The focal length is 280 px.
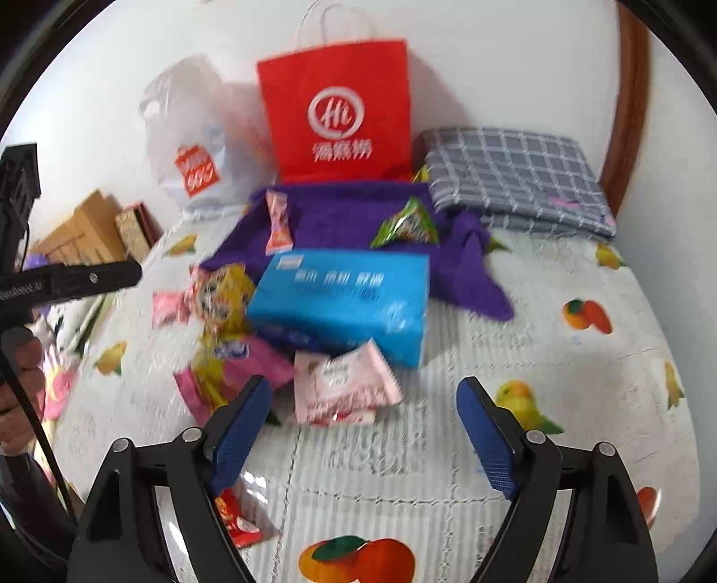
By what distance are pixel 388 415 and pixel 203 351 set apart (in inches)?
6.33

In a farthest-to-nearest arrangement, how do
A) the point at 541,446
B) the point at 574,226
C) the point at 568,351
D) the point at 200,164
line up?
the point at 200,164 → the point at 574,226 → the point at 568,351 → the point at 541,446

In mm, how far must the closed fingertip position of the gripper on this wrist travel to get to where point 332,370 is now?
74

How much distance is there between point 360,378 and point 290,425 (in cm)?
7.7

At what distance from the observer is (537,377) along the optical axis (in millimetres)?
216

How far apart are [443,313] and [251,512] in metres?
0.260

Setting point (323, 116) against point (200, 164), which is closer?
point (323, 116)

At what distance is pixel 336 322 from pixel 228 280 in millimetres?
134

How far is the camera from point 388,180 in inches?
16.68

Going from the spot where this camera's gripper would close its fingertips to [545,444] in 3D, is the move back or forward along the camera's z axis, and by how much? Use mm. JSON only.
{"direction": "back", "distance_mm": 66}

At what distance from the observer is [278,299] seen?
229 millimetres

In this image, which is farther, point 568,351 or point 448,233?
point 448,233

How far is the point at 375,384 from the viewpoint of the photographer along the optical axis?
0.660ft

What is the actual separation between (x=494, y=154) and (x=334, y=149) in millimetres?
279

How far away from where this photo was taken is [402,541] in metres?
0.143

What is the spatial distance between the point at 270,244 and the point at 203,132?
9.46 inches

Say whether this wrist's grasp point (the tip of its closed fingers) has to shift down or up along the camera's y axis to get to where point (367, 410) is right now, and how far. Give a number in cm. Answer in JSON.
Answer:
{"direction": "down", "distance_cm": 4.1}

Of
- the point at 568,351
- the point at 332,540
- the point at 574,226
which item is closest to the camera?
the point at 332,540

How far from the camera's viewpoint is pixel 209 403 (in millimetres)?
187

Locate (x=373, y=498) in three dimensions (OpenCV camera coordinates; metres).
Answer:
(0.006, 0.142, 0.167)

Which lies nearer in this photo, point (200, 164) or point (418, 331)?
point (418, 331)

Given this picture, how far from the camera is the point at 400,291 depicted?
0.220m

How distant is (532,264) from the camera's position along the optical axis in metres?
0.314

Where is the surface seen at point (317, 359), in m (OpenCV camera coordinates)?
(-0.036, 0.041, 0.205)

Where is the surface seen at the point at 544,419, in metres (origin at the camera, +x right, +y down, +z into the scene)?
(0.156, 0.099, 0.188)

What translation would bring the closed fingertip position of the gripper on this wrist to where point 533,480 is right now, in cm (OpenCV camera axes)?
(4.3, 0.9, -7.8)

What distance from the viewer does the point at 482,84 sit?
34.8cm
